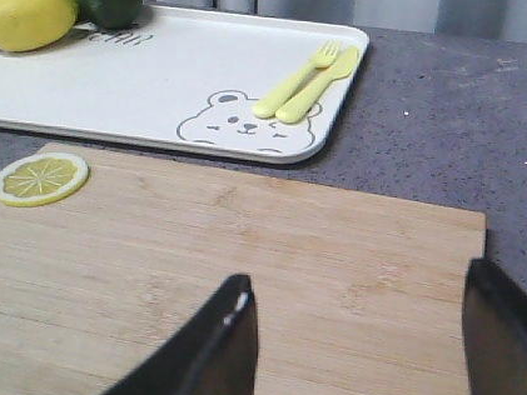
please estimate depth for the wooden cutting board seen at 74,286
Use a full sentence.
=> The wooden cutting board seen at 74,286 lies at roughly 0.345 m from the camera.
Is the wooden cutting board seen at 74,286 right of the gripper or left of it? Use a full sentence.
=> For alignment with the wooden cutting board seen at 74,286, the direction of travel is left.
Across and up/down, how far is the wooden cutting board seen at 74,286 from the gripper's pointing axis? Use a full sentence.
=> To line the gripper up with the wooden cutting board seen at 74,286 in its own frame, it should move 0.159 m left and 0.124 m down.
